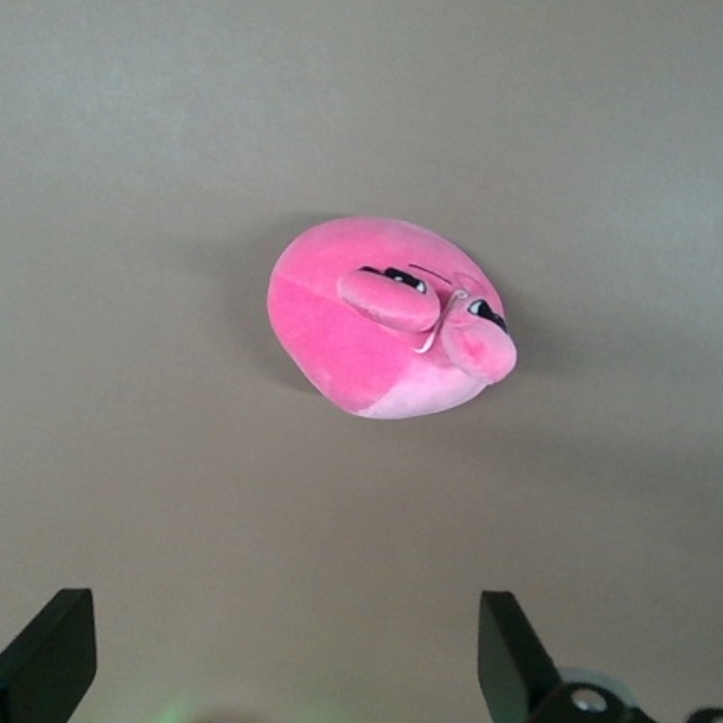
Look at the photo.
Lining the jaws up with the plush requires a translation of 4 centimetres to the right and 9 centimetres up.
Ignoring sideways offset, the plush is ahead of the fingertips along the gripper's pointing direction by 23 centimetres.
